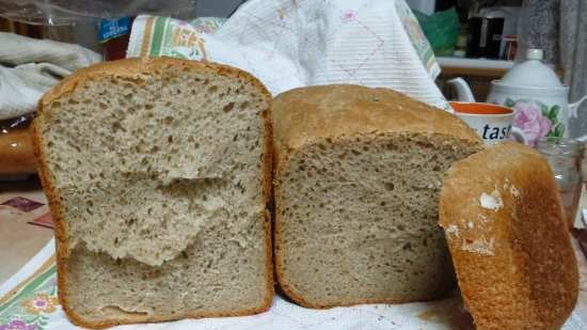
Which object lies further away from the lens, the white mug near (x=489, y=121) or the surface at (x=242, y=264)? the white mug near (x=489, y=121)
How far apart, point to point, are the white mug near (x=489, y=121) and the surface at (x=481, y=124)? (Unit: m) approx. 0.010m
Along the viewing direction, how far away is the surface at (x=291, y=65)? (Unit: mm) approx. 1127mm
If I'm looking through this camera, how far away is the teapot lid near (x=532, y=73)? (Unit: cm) approx. 109.9cm
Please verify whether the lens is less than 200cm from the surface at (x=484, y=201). yes
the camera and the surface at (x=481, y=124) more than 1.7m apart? no
